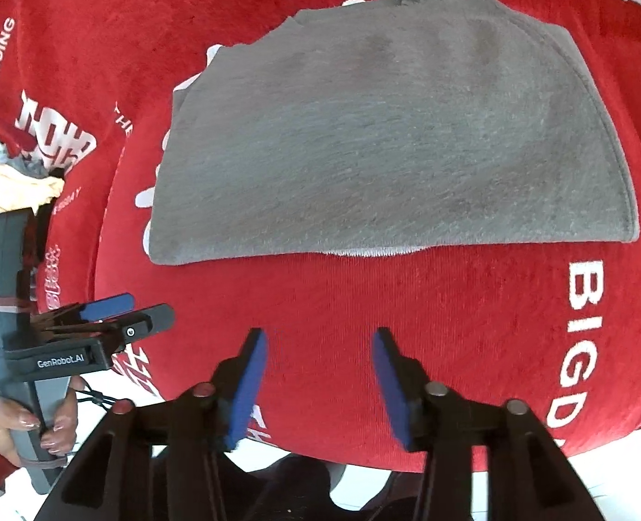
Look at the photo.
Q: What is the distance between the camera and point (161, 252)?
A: 24.7 cm
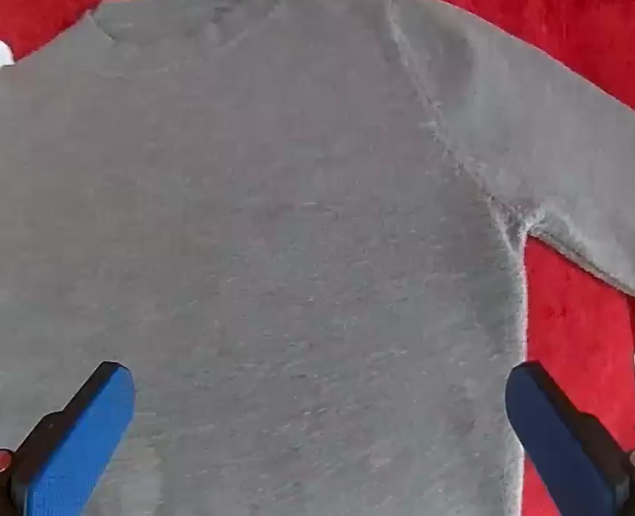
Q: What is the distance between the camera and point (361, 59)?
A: 26.1 cm
